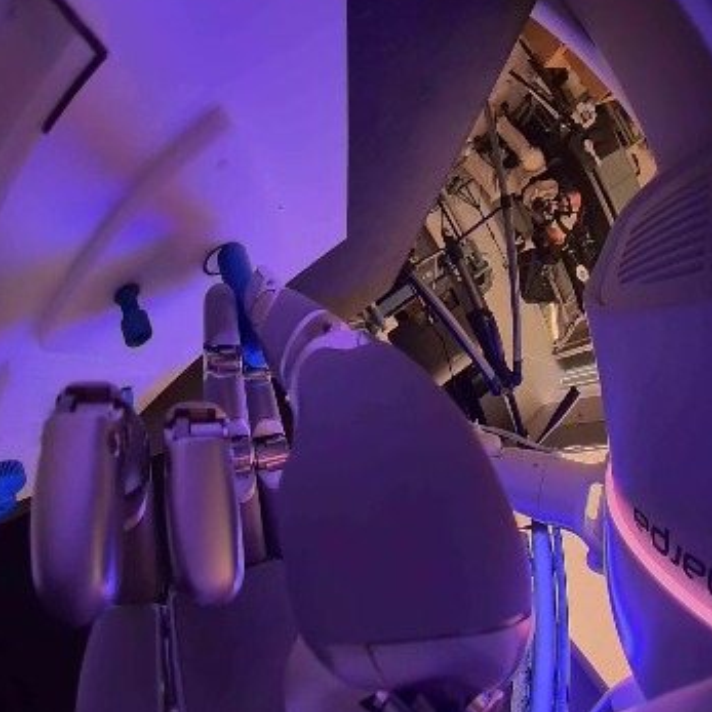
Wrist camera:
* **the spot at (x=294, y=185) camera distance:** 14 centimetres
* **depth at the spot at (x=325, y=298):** 36 centimetres
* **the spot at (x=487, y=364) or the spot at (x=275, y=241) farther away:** The spot at (x=487, y=364)
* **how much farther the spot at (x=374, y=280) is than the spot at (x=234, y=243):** 33 centimetres
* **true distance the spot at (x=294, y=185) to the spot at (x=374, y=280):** 33 centimetres
